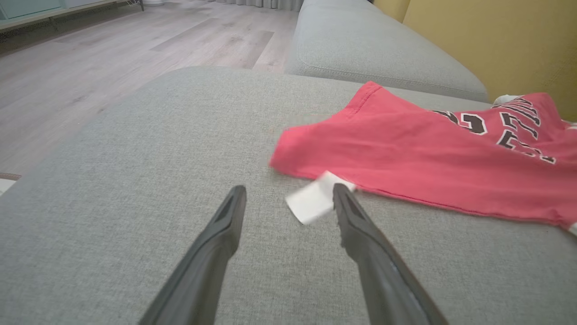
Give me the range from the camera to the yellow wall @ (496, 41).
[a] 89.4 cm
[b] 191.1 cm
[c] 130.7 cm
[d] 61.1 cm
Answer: d
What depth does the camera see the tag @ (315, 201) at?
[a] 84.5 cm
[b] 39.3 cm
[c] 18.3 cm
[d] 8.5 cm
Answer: c
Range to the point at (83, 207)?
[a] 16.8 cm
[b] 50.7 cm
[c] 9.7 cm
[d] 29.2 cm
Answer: a
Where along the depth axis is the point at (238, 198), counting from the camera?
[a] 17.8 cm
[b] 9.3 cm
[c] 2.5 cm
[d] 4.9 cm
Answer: b
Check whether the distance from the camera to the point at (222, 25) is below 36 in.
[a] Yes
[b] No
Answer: b
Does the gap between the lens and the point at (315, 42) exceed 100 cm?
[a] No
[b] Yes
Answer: a
